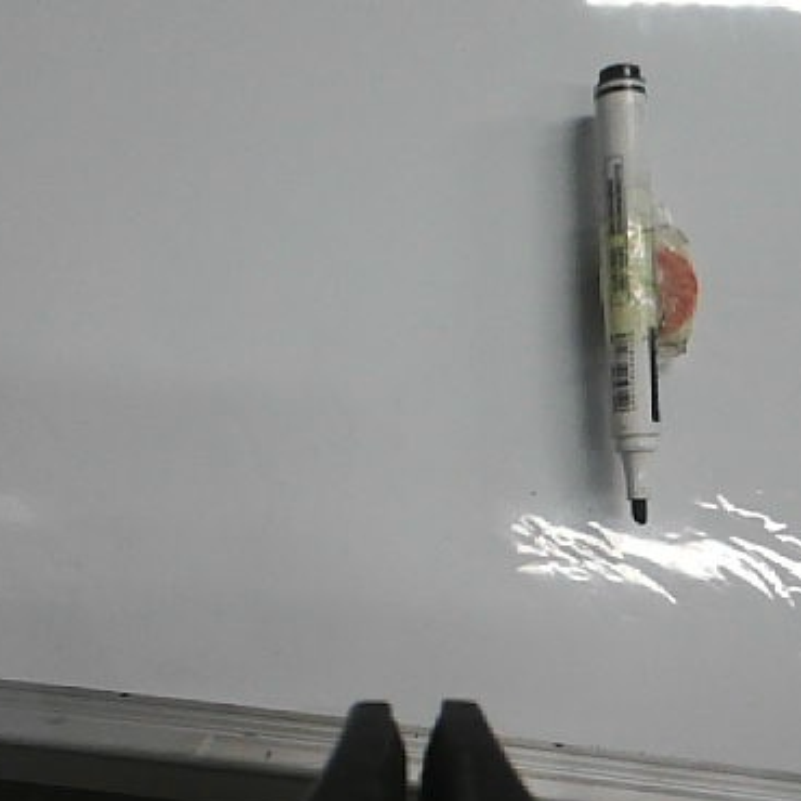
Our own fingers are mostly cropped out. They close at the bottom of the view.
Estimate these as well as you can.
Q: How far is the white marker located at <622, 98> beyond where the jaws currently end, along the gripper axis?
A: 9.5 inches in the pointing direction.
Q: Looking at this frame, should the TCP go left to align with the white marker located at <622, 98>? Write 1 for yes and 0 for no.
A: 0
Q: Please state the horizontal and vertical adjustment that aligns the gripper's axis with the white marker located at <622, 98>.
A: The gripper should go 2.5 inches to the right and 2.6 inches up.
